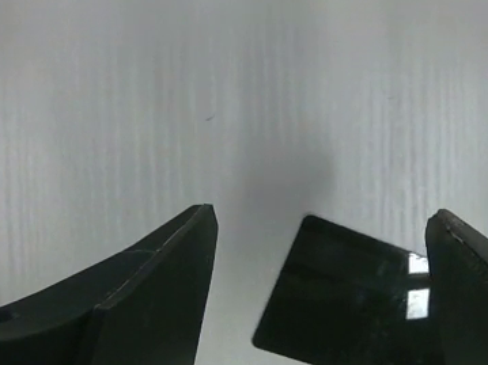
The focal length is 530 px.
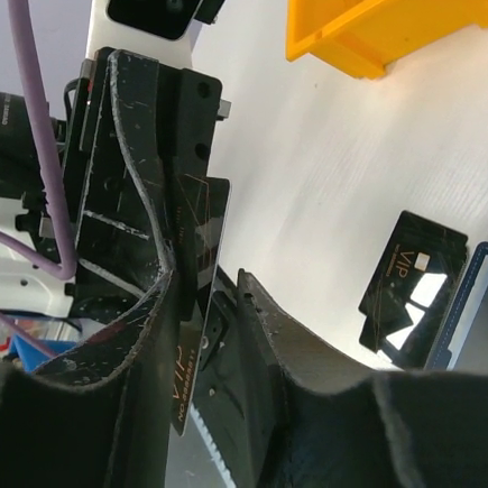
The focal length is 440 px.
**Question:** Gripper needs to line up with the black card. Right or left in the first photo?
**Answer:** right

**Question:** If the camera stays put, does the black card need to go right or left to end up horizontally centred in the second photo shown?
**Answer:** left

